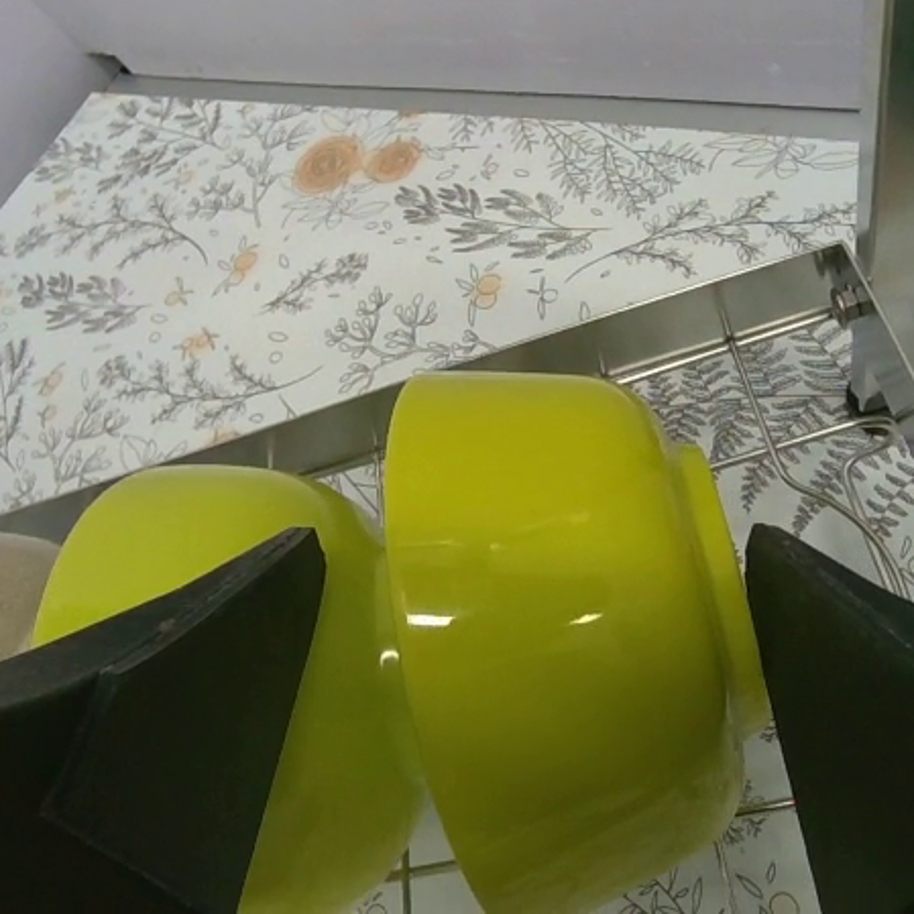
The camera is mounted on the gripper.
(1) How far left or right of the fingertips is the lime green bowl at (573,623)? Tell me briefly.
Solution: 0.6 centimetres to the right or so.
